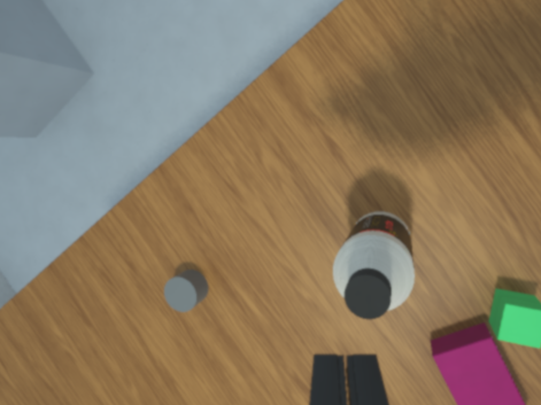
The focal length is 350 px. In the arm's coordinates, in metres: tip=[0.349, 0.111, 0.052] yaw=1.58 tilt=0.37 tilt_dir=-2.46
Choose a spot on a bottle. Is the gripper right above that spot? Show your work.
Bottle: pixel (375, 265)
Going straight down, the gripper lands at: (366, 282)
Gap right in the image ~ 0.004 m
Gap up in the image ~ 0.005 m
Image right, in the arm's axes = (cos(yaw), sin(yaw)) = (cos(1.58), sin(1.58)) = (-0.009, 1.000)
Image up, in the arm's axes = (-sin(yaw), cos(yaw)) = (-1.000, -0.009)
Move = gap right * image right + gap up * image up = 0.004 * (-0.009, 1.000) + 0.005 * (-1.000, -0.009) = (-0.005, 0.004) m
New position = tip + move = (0.349, 0.111) + (-0.005, 0.004) = (0.344, 0.115) m
Distance to move = sqrt((-0.005)**2 + 0.004**2) = 0.006 m
Lined up (within 0.02 m)? 0.006 < 0.02, so yes
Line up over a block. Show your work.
Block: pixel (518, 318)
Going straight down, the gripper lands at: (366, 282)
Gap right in the image ~ 0.120 m
Gap up in the image ~ -0.062 m
Image right, in the arm's axes = (cos(yaw), sin(yaw)) = (cos(1.58), sin(1.58)) = (-0.009, 1.000)
Image up, in the arm's axes = (-sin(yaw), cos(yaw)) = (-1.000, -0.009)
Move = gap right * image right + gap up * image up = 0.120 * (-0.009, 1.000) + (-0.062) * (-1.000, -0.009) = (0.061, 0.121) m
New position = tip + move = (0.349, 0.111) + (0.061, 0.121) = (0.410, 0.232) m
Distance to move = sqrt(0.061**2 + 0.121**2) = 0.136 m
Lined up before the move (within 0.02 m)? 0.136 >= 0.02, so no
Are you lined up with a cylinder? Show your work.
Cylinder: pixel (186, 290)
Going straight down, the gripper lands at: (366, 282)
Gap right in the image ~ -0.209 m
Gap up in the image ~ -0.072 m
Image right, in the arm's axes = (cos(yaw), sin(yaw)) = (cos(1.58), sin(1.58)) = (-0.009, 1.000)
Image up, in the arm's axes = (-sin(yaw), cos(yaw)) = (-1.000, -0.009)
Move = gap right * image right + gap up * image up = -0.209 * (-0.009, 1.000) + (-0.072) * (-1.000, -0.009) = (0.074, -0.208) m
New position = tip + move = (0.349, 0.111) + (0.074, -0.208) = (0.423, -0.097) m
Distance to move = sqrt(0.074**2 + (-0.208)**2) = 0.221 m
Lined up (within 0.02 m)? 0.221 >= 0.02, so no
